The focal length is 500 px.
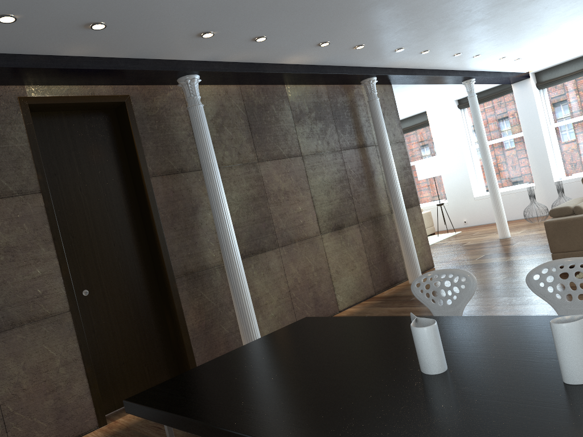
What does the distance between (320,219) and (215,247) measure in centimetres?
160

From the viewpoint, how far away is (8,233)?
394cm

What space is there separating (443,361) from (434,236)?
10302mm

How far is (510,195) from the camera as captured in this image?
11.2 m

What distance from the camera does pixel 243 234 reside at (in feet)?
17.9

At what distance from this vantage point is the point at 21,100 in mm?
4145

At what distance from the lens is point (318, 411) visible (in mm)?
1641

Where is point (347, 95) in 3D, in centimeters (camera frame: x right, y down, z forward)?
(77, -171, 701)

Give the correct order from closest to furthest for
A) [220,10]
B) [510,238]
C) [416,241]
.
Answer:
1. [220,10]
2. [416,241]
3. [510,238]

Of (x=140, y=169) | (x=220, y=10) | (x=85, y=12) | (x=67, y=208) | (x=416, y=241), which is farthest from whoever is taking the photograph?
(x=416, y=241)

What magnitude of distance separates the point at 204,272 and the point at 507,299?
3.07m

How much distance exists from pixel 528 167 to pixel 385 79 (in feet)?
18.1

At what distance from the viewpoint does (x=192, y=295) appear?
16.2 ft

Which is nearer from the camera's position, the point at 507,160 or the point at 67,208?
the point at 67,208

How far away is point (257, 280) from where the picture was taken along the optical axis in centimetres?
550

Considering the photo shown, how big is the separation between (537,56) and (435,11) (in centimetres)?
473

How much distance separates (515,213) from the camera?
36.7 ft

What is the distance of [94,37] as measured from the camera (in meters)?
3.81

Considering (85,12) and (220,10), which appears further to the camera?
(220,10)

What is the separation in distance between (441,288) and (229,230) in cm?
254

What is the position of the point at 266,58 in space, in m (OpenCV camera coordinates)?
(-0.27, -1.68, 5.30)

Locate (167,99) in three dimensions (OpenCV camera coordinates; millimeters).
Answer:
(-1245, -1194, 5078)
